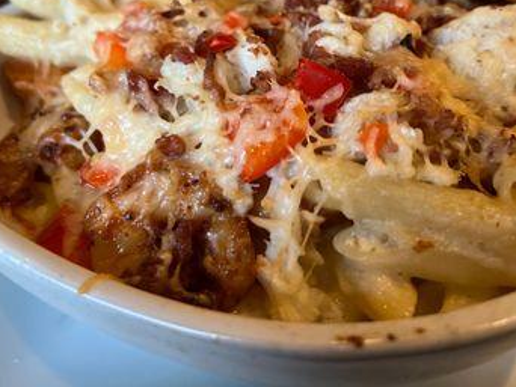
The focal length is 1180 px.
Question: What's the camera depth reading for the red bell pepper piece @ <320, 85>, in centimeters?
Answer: about 28.0 centimetres

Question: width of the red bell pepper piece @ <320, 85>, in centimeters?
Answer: about 1.3 centimetres

